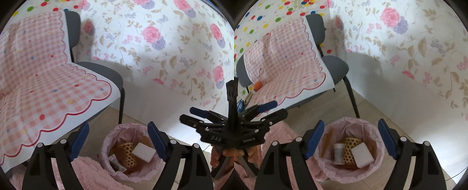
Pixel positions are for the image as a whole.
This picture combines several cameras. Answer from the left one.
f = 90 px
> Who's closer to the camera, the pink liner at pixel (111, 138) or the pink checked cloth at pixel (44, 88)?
The pink checked cloth
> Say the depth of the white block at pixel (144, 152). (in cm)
34.1 centimeters
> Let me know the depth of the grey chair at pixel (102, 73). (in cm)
33.7 centimeters
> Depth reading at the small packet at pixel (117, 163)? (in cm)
34.3 centimeters
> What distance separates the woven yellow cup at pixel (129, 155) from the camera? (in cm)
37.0 centimeters
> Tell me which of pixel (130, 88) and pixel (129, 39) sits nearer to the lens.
Pixel (129, 39)
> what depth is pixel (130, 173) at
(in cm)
32.8 centimeters
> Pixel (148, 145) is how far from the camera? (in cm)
39.3 centimeters
